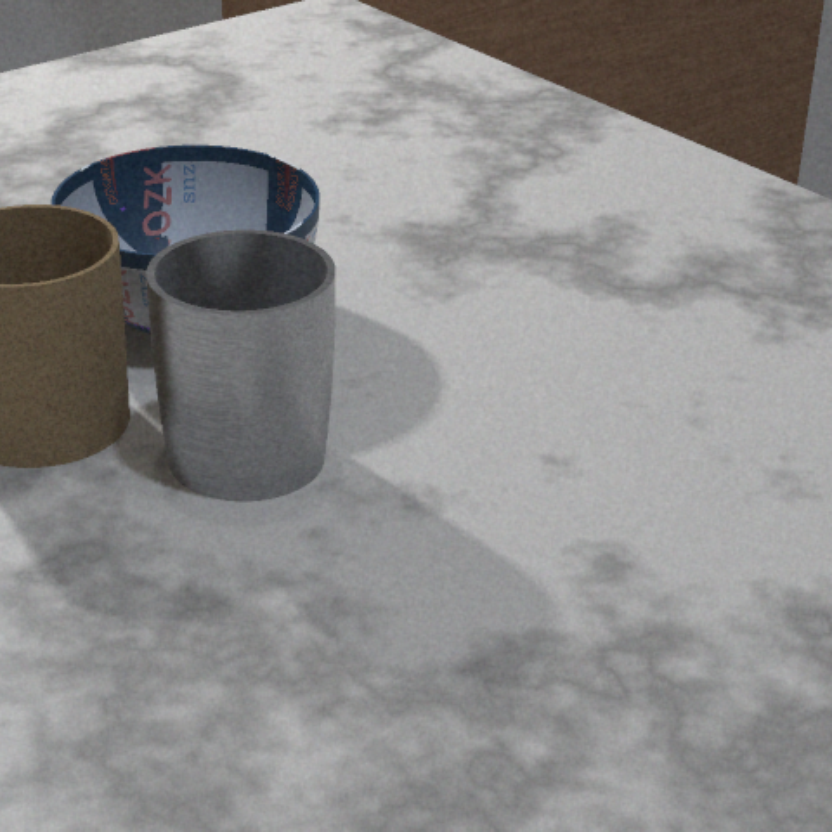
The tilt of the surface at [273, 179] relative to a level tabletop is 84 deg.
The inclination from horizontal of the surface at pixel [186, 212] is 62 deg.
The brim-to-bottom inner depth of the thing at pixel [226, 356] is 6.0 centimetres.
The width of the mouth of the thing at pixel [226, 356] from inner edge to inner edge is 5.0 centimetres.
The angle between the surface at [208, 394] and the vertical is 2 deg.
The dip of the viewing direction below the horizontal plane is 31 deg.
